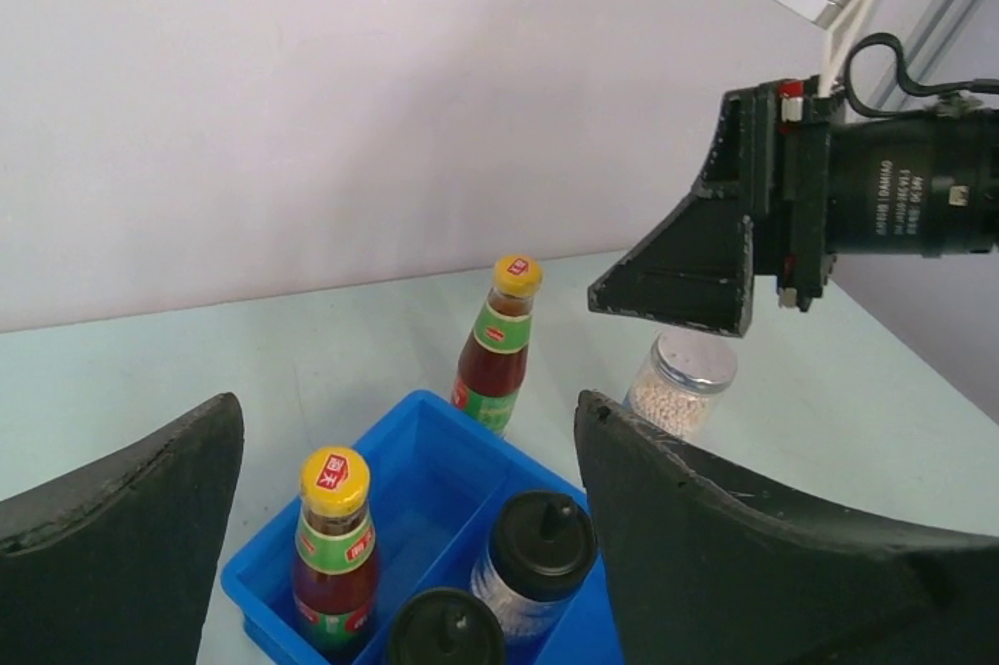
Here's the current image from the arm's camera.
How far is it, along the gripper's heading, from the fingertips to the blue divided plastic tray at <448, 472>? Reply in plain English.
147mm in the pointing direction.
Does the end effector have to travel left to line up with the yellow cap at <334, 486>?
yep
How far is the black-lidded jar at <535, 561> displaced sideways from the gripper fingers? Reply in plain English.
Just about 71mm to the right.
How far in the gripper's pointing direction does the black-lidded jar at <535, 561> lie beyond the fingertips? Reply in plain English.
Looks like 42mm.
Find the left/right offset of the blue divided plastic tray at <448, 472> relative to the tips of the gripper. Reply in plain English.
Estimate: 29mm to the right.
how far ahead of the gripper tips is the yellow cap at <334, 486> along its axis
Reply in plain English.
That'd be 44mm.
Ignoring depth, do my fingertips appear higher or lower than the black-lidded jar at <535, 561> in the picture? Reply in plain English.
In the picture, the fingertips appear higher than the black-lidded jar at <535, 561>.
